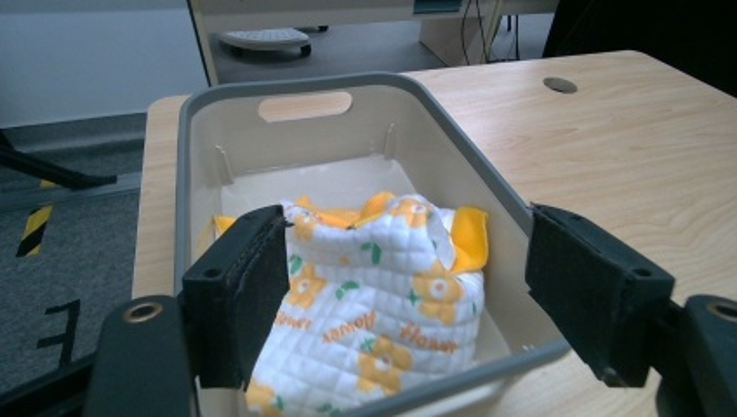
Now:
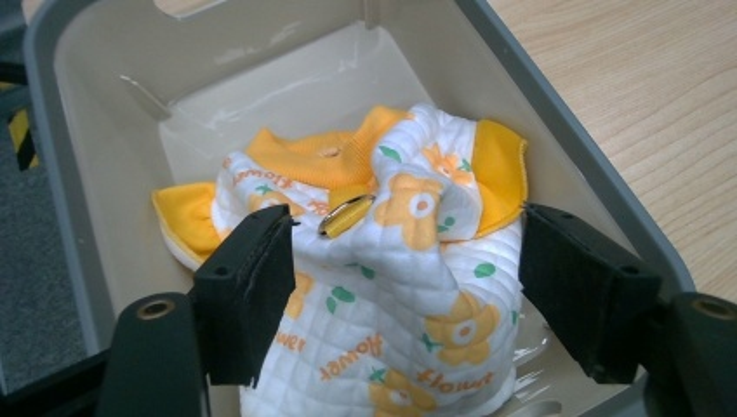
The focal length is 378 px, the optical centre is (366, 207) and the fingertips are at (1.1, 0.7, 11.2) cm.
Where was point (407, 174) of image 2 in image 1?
[411, 199]
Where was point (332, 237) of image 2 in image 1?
[357, 227]
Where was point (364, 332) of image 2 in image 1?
[362, 309]
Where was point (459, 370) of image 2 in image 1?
[432, 326]
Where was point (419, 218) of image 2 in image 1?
[417, 213]
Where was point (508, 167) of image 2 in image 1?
[475, 233]
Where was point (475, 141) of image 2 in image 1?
[454, 219]
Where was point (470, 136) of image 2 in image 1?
[450, 216]
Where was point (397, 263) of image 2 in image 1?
[399, 236]
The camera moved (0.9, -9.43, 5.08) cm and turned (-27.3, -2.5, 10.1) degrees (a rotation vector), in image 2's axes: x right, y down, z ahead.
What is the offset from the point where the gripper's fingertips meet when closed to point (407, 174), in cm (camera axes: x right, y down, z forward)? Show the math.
Match in image 1: (411, 199)
Lens distortion: small
Without the rotation = (411, 199) rotated by (27.3, 2.5, -10.1) degrees = (416, -9)
Disparity in y = -9 - 174 = -183 px
Pixels from centre = -9 - 207 = -216 px
Depth = (focal length * move down - pixels from centre * move ahead) / disparity = (378 * (-9.43) - (-216) * 5.08) / (-183) = (-3564.54 - (-1097.28)) / (-183) = -2467.26 / (-183) = 13.5 cm
Right of the camera = (x - centre x) * depth / focal length = (407 - 366) * 13.5 / 378 = 1.5 cm
Down from the camera = (y - centre y) * depth / focal length = (174 - 207) * 13.5 / 378 = -1.2 cm
From the fingertips = (right, down, depth) - fingertips = (1.5, -1.2, 13.5) - (1.1, 0.7, 11.2) = (0.4, -1.9, 2.3) cm
Between the fingers? no
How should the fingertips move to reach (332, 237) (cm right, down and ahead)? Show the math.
Match in image 1: (357, 227)
Lens distortion: small
Without the rotation = (357, 227) rotated by (27.3, 2.5, -10.1) degrees = (361, 37)
Disparity in y = 37 - 237 = -200 px
Pixels from centre = 37 - 207 = -170 px
Depth = (focal length * move down - pixels from centre * move ahead) / disparity = (378 * (-9.43) - (-170) * 5.08) / (-200) = (-3564.54 - (-863.6)) / (-200) = -2700.94 / (-200) = 13.5 cm
Right of the camera = (x - centre x) * depth / focal length = (332 - 366) * 13.5 / 378 = -1.2 cm
Down from the camera = (y - centre y) * depth / focal length = (237 - 207) * 13.5 / 378 = 1.1 cm
From the fingertips = (right, down, depth) - fingertips = (-1.2, 1.1, 13.5) - (1.1, 0.7, 11.2) = (-2.3, 0.4, 2.3) cm
Between the fingers? no
